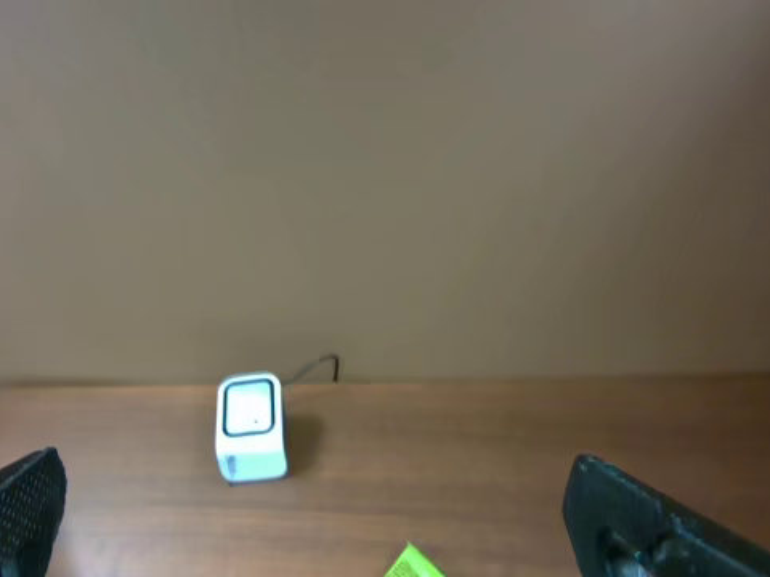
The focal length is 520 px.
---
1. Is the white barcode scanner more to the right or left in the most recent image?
left
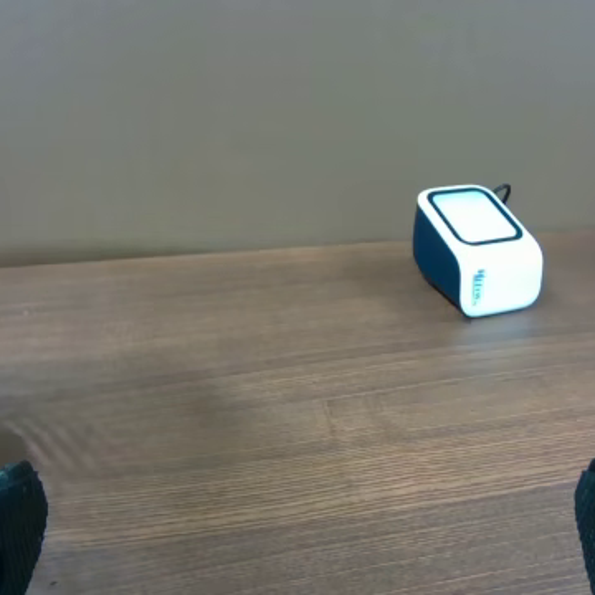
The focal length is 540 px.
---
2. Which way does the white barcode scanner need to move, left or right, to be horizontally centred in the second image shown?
left
